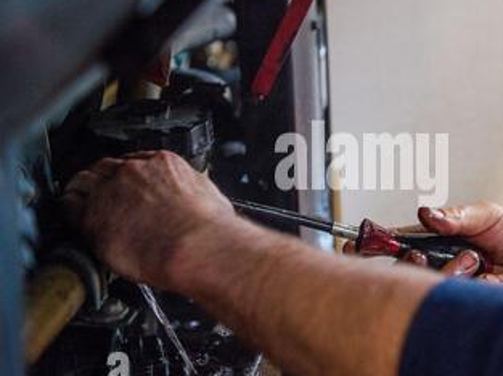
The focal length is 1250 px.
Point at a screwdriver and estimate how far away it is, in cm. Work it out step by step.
Pixel: (370, 235)
Edge pixels: (232, 203), (486, 261)
Size in the image = sqrt((486 - 232)^2 + (261 - 203)^2) = 261 px
Physical size: about 21.0 cm
Distance from the camera = focal length * physical size / size in the image = 1250 * 21.0 / 261 = 100.6 cm
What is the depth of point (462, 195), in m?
1.458
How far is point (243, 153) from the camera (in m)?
1.234
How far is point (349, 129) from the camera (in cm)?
132.2
